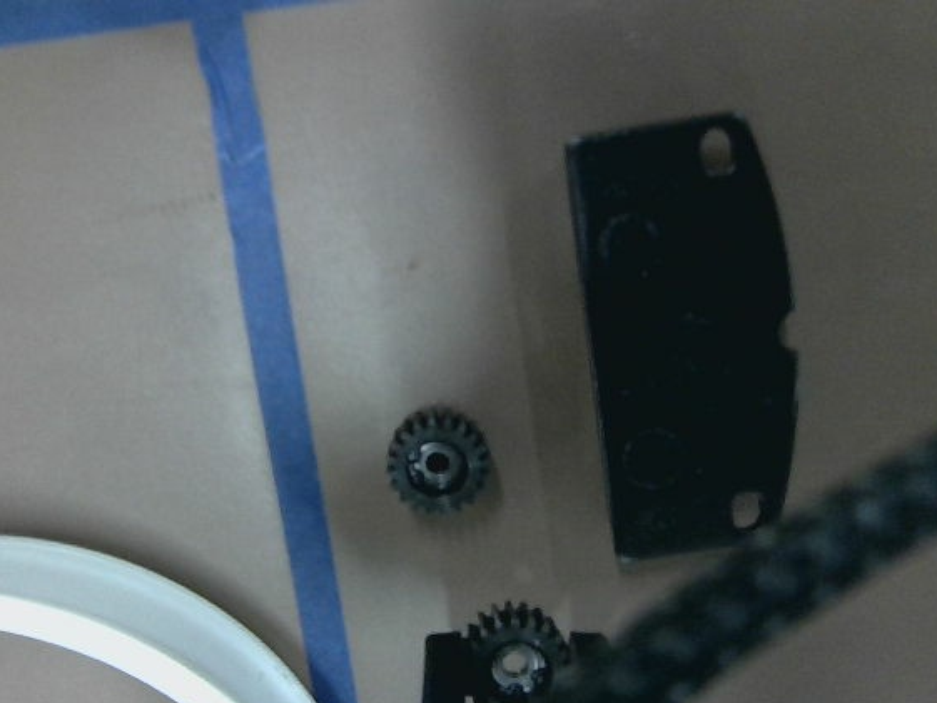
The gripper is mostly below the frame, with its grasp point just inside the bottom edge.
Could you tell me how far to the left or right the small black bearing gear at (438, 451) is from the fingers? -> 16 millimeters to the left
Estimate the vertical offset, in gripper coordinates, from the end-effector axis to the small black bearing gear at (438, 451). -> 47 millimeters up
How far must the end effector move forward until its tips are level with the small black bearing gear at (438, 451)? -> 8 millimeters
